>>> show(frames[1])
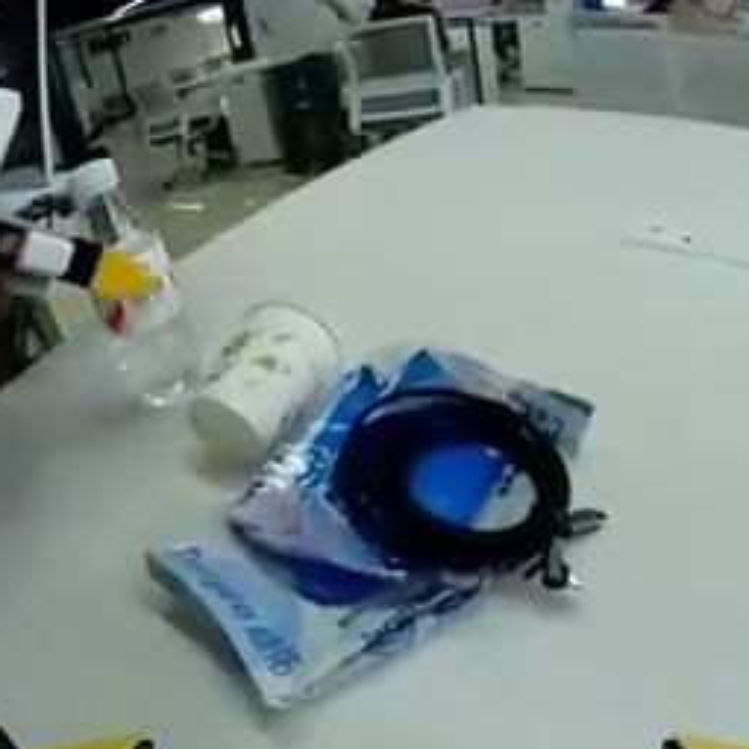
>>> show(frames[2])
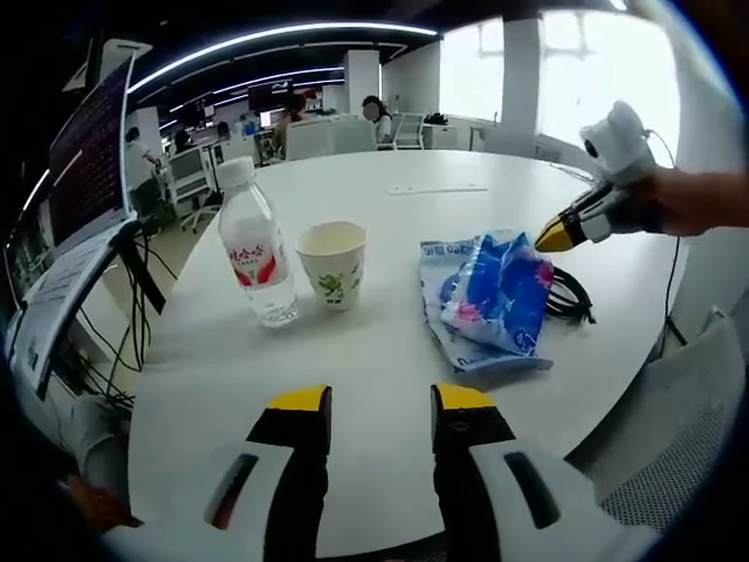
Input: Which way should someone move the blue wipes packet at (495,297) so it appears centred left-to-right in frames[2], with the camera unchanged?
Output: Left
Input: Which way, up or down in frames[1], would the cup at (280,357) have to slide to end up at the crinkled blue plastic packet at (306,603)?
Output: Down
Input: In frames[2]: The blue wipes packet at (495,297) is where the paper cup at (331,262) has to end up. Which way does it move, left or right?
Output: Right
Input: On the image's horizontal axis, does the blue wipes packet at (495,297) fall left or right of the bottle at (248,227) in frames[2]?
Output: Right
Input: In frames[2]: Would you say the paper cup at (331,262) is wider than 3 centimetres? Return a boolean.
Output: True
